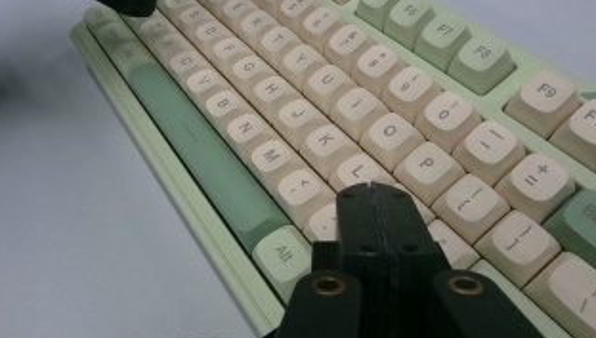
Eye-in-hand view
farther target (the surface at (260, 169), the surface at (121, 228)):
the surface at (121, 228)
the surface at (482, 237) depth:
122 mm
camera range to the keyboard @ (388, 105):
159 mm
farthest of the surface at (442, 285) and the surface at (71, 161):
the surface at (71, 161)
